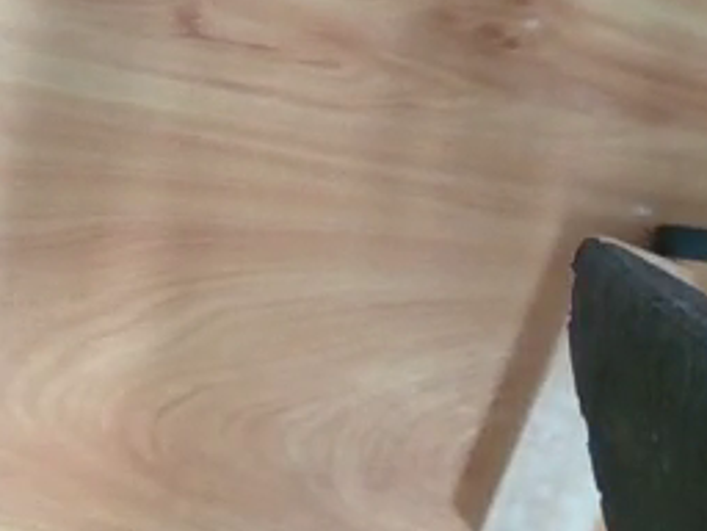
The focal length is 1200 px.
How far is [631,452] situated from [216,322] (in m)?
0.16

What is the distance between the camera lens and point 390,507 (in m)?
0.29

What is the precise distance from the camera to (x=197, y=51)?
0.27 m

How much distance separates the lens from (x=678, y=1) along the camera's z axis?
289 millimetres

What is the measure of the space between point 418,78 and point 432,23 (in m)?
0.01

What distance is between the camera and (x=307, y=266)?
282 mm

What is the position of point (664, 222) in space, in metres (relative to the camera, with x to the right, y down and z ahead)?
(0.074, -0.011, 0.296)

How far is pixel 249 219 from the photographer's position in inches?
10.93

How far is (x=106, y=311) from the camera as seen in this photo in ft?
0.90

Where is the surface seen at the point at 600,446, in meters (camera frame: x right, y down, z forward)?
(0.028, 0.020, 0.142)

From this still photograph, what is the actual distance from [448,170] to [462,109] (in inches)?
0.58

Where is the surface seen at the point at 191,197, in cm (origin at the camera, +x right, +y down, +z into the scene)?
(-3.8, -1.6, 27.4)

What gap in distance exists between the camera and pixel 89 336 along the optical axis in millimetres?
275

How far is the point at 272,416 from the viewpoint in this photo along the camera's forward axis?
0.28 metres

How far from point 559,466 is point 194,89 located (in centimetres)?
12.0

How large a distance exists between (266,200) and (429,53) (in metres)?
0.05

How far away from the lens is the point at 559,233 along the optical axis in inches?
11.48
